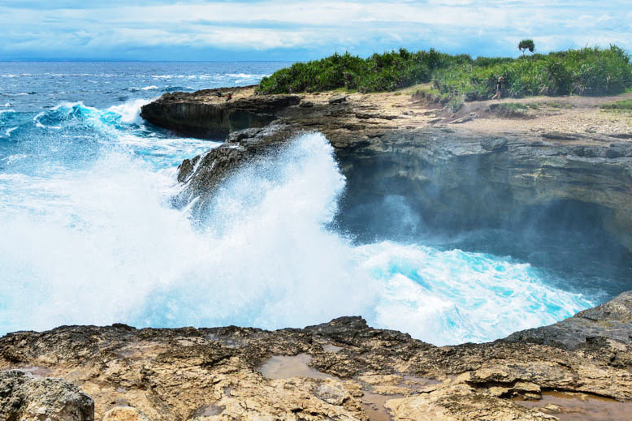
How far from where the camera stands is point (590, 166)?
1303 cm

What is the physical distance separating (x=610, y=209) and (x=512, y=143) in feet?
8.82

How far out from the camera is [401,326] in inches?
384

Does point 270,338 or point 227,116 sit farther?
point 227,116

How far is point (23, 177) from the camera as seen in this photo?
18898mm

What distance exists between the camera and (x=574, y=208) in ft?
45.8

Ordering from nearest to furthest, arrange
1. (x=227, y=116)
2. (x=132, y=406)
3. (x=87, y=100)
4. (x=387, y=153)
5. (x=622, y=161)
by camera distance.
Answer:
(x=132, y=406) < (x=622, y=161) < (x=387, y=153) < (x=227, y=116) < (x=87, y=100)

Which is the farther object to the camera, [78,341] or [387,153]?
[387,153]

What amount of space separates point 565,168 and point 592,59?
10336 millimetres

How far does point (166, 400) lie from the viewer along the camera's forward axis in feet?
15.1

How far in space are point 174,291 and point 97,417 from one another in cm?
532

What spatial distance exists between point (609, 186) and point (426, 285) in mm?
4927

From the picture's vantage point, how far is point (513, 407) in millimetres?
4830

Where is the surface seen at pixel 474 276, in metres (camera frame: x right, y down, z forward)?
(3.53, 1.48, 12.73)

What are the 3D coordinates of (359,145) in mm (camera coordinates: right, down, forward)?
(1252, -1940, 16233)

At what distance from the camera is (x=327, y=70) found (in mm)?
29040

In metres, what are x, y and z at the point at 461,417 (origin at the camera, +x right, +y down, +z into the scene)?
(1.18, 1.70, 4.66)

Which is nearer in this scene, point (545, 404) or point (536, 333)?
point (545, 404)

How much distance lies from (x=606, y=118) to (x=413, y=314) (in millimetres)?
9808

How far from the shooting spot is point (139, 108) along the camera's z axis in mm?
34407

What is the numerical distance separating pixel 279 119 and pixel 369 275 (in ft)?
32.1

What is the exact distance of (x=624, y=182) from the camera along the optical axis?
12674 millimetres

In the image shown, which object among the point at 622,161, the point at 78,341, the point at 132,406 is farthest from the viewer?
the point at 622,161
